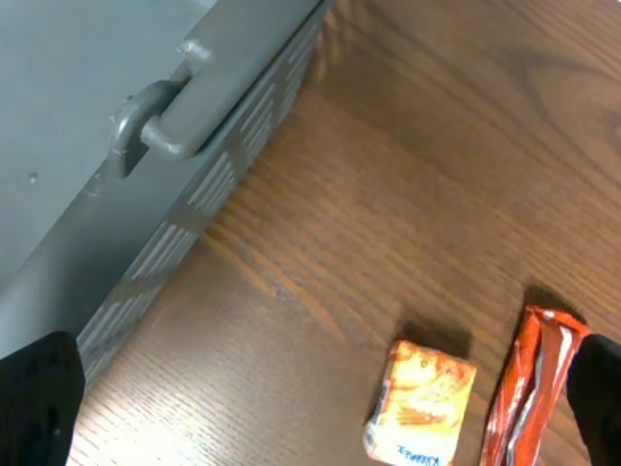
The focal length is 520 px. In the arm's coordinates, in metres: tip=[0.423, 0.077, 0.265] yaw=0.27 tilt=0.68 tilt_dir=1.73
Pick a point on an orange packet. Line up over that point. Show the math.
Orange packet: pixel (415, 425)
Spot straight below the gripper: (285, 314)
Error right in the picture ≈ 0.082 m
Error up in the picture ≈ -0.065 m
Picture right, in the arm's axes = (cos(yaw), sin(yaw)) = (cos(0.27), sin(0.27)) = (0.964, 0.267)
Picture up, in the arm's axes = (-sin(yaw), cos(yaw)) = (-0.267, 0.964)
Move = error right × picture right + error up × picture up = 0.082 × (0.964, 0.267) + (-0.065) × (-0.267, 0.964) = (0.096, -0.041) m
New position = tip + move = (0.423, 0.077) + (0.096, -0.041) = (0.519, 0.036) m
Distance to move = √(0.096² + (-0.041)²) = 0.104 m
Lined up to begin with (within 0.02 m)? 0.104 ≥ 0.02, so no
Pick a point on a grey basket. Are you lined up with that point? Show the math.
Grey basket: pixel (54, 86)
Spot straight below the gripper: (285, 314)
Error right in the picture ≈ -0.155 m
Error up in the picture ≈ 0.144 m
Picture right, in the arm's axes = (cos(yaw), sin(yaw)) = (cos(0.27), sin(0.27)) = (0.964, 0.267)
Picture up, in the arm's axes = (-sin(yaw), cos(yaw)) = (-0.267, 0.964)
Move = error right × picture right + error up × picture up = -0.155 × (0.964, 0.267) + 0.144 × (-0.267, 0.964) = (-0.188, 0.097) m
New position = tip + move = (0.423, 0.077) + (-0.188, 0.097) = (0.235, 0.174) m
Distance to move = √((-0.188)² + 0.097²) = 0.212 m
Lined up (within 0.02 m)? 0.212 ≥ 0.02, so no
